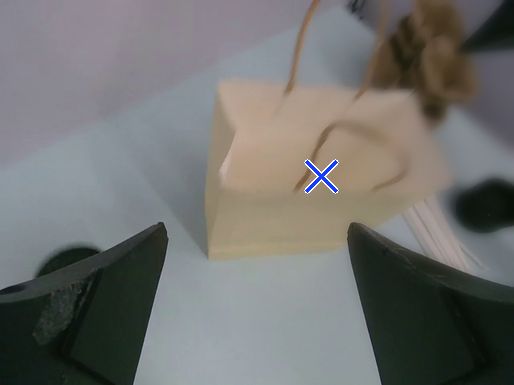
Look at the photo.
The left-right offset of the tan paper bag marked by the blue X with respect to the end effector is 4.0 inches to the right.
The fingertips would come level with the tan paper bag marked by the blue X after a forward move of 10.2 inches.
